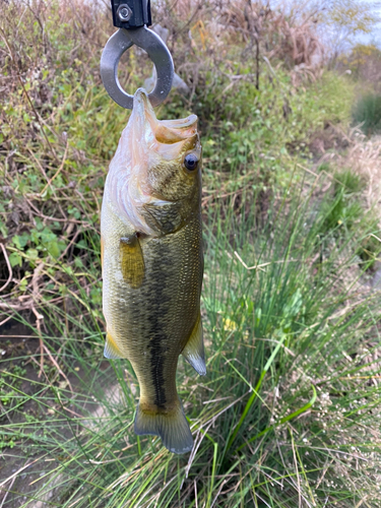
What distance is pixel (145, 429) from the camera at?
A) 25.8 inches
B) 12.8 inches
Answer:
B)
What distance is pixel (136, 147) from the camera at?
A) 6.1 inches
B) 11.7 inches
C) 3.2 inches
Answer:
B)
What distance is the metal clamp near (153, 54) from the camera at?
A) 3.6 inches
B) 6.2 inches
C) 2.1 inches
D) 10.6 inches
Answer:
D)
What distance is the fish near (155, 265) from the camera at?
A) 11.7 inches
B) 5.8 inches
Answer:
A)
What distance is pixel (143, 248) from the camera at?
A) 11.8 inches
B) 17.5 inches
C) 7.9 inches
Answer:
A)
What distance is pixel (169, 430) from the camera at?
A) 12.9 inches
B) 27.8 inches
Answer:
A)
